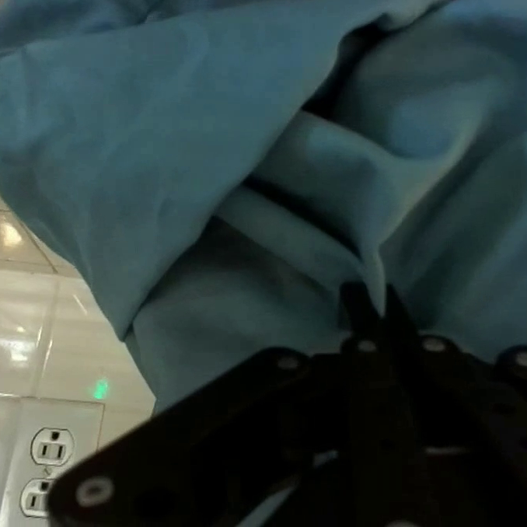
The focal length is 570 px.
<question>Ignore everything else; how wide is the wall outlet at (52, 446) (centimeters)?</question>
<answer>3.5 cm</answer>
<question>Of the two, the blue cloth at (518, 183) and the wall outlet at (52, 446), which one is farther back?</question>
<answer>the wall outlet</answer>
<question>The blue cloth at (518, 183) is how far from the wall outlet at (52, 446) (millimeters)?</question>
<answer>435 mm</answer>
